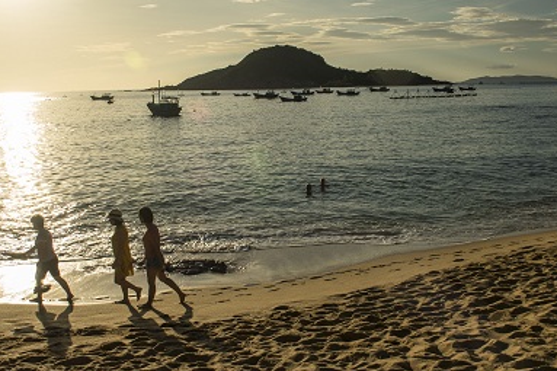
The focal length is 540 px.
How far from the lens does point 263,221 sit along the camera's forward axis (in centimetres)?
2022

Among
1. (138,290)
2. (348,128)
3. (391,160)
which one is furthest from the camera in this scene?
(348,128)

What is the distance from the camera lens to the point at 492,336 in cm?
749

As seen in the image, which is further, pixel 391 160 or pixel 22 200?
pixel 391 160

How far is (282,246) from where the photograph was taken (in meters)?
16.7

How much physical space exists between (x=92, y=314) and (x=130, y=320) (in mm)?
1162

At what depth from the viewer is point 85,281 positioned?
43.6 ft

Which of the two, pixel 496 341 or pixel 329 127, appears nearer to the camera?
pixel 496 341

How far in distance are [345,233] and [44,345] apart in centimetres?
1157

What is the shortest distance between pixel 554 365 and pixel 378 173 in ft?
83.3

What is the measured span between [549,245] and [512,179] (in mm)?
15695

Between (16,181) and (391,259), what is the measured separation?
26124 millimetres

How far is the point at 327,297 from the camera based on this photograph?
10.5 meters

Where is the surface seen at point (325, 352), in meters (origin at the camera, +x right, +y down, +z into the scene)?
(0.63, 2.29, 7.41)

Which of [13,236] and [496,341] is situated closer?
[496,341]

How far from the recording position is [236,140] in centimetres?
5623

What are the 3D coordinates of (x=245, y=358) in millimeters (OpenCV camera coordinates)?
(-460, 2368, 7393)

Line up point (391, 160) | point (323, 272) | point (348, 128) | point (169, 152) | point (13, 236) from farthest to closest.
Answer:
point (348, 128)
point (169, 152)
point (391, 160)
point (13, 236)
point (323, 272)

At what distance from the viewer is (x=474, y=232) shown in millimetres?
17943

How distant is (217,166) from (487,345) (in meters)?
30.3

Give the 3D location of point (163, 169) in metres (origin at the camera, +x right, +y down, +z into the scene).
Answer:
(-7.72, -1.08, 35.83)

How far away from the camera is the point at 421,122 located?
73611 mm

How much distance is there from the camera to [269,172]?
1296 inches
